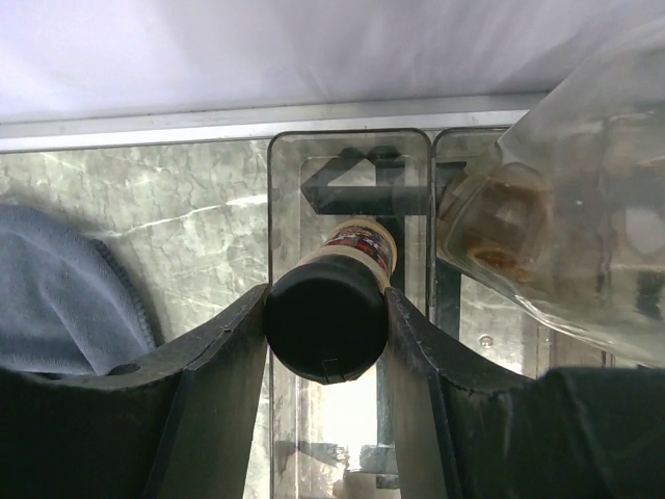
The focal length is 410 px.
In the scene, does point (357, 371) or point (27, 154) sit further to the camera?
point (27, 154)

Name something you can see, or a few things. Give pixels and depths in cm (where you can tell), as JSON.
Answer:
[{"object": "black-capped cream bottle", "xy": [330, 313], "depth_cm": 12.6}, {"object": "clear smoked rack", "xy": [348, 156]}, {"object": "tall clear bottle", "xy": [566, 222]}]

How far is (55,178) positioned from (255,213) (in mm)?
145

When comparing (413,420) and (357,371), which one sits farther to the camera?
(357,371)

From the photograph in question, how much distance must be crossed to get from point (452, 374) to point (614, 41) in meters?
0.21

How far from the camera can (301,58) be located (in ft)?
0.70

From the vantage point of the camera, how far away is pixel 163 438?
0.06m

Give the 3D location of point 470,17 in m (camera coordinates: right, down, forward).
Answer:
(0.057, -0.101, 0.178)

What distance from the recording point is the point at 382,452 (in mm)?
257

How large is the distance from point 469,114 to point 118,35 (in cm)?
20.2

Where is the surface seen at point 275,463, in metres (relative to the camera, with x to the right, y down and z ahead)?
(-0.035, 0.115, 0.217)

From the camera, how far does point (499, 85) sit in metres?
0.25

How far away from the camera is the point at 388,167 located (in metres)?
0.25

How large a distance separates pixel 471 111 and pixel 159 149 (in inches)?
8.13

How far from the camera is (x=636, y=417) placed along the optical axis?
0.03 meters

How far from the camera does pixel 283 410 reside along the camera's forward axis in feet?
0.87

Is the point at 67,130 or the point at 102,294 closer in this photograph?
the point at 102,294

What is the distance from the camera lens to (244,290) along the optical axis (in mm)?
265
